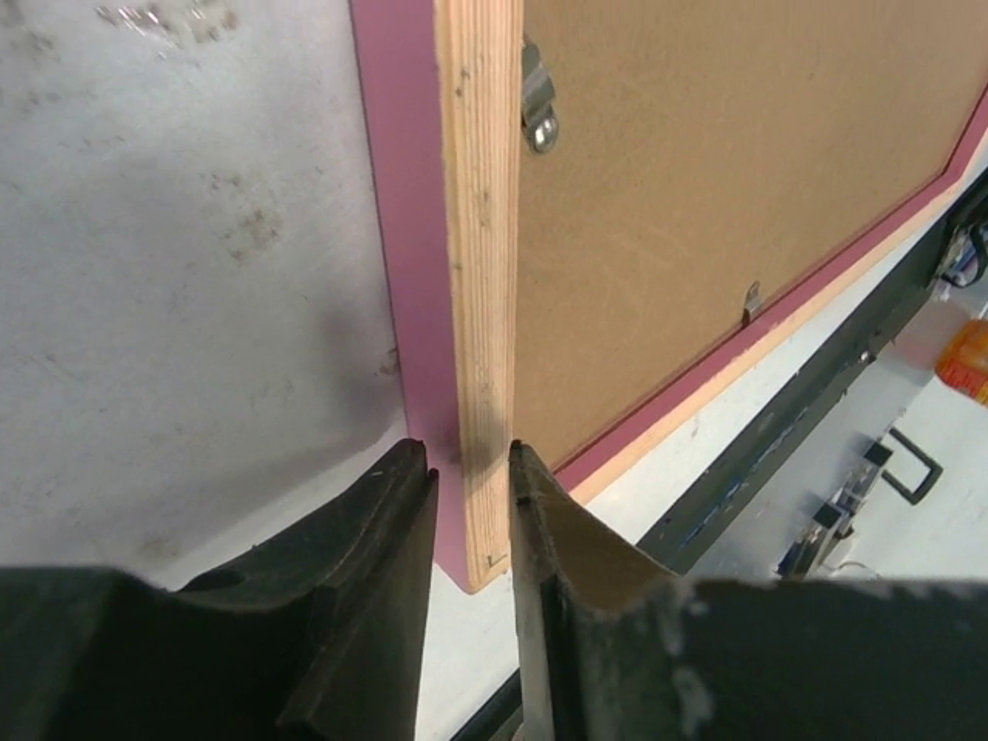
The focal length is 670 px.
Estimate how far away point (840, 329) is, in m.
0.41
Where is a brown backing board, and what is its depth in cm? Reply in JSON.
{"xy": [764, 116], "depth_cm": 18.9}
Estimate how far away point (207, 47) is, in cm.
8.6
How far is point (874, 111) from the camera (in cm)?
24.7
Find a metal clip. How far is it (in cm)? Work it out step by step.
Location: (536, 84)
Endpoints: (540, 57), (540, 153)
Size in pixels = 153 - 57 = 96 px
Physical size ≈ 1.7 cm
Distance from the camera = focal length × physical size / size in pixels = 670 × 1.7 / 96 = 11.9 cm
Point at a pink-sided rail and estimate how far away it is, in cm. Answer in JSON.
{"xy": [414, 219], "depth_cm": 11.3}
